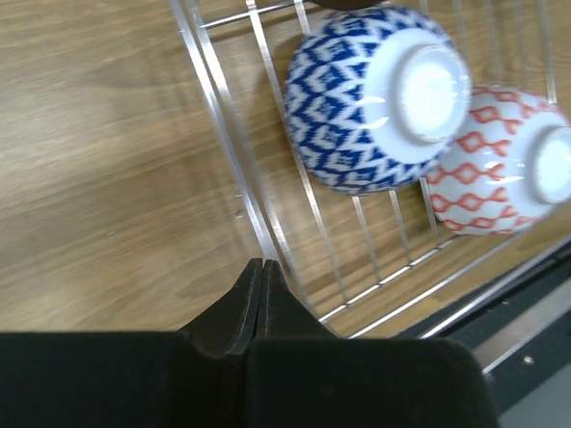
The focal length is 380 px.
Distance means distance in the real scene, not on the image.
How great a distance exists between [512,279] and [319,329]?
36.4 centimetres

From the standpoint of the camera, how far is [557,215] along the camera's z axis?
1.264 ft

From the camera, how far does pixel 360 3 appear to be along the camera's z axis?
20.4 centimetres

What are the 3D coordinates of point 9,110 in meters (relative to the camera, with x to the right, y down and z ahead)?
(-0.142, -0.053, 0.191)

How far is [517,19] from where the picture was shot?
0.323m

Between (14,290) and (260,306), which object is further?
(14,290)

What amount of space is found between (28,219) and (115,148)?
0.060 meters

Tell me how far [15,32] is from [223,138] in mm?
117

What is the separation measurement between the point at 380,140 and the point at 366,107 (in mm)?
18

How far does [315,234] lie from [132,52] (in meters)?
0.164

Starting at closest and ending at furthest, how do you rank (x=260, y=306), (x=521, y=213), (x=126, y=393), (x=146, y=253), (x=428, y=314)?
1. (x=126, y=393)
2. (x=260, y=306)
3. (x=146, y=253)
4. (x=521, y=213)
5. (x=428, y=314)

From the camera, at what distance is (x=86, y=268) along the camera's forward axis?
8.49 inches

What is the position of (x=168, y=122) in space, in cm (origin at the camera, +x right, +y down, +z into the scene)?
(-6.9, -5.4, 22.3)

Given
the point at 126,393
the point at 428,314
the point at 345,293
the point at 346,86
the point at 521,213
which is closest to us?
the point at 126,393

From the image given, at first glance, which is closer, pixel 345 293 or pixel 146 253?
pixel 146 253

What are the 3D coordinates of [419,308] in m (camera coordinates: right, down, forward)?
(0.116, 0.082, 0.326)

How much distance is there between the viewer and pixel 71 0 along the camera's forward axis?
0.195 m

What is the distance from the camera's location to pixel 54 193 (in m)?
0.204

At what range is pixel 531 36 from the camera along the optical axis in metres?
0.333

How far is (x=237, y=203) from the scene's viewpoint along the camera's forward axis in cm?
24.7

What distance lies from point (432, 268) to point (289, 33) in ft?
0.724

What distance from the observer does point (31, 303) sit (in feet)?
0.677

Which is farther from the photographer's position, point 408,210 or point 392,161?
point 408,210
